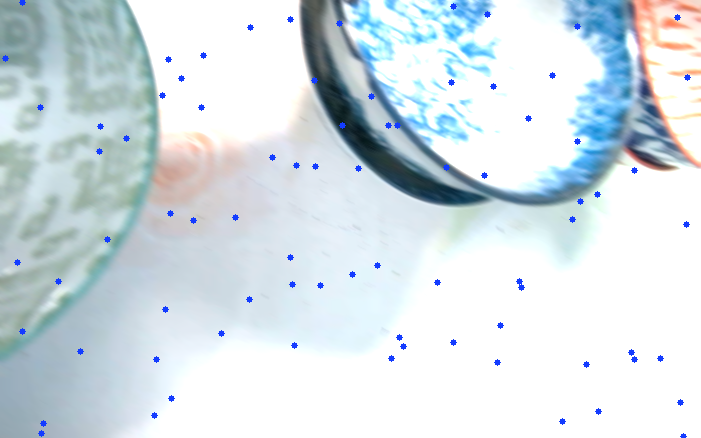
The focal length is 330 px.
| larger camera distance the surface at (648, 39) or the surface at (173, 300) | The surface at (648, 39). |
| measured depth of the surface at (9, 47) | 102 mm. |
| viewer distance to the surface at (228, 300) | 147 mm. |
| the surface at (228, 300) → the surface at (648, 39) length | 262 mm. |
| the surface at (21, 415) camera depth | 123 mm. |
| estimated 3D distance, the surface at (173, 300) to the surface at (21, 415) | 59 mm. |
